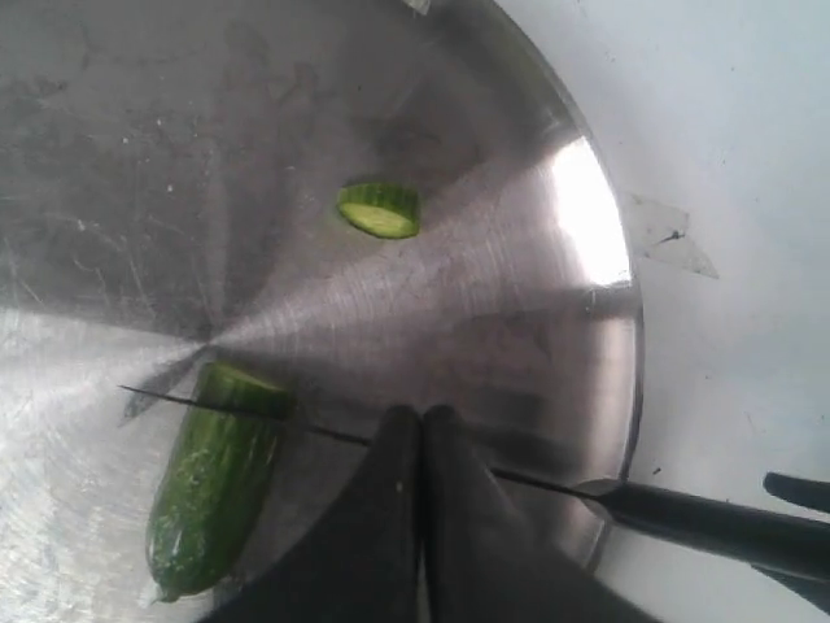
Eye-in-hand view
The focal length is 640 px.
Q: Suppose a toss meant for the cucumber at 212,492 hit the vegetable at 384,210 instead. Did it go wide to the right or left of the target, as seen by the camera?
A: right
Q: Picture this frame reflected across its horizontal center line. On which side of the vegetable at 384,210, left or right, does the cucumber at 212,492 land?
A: left
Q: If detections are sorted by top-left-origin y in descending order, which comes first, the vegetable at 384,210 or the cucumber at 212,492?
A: the cucumber
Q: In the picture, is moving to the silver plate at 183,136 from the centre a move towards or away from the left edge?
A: towards
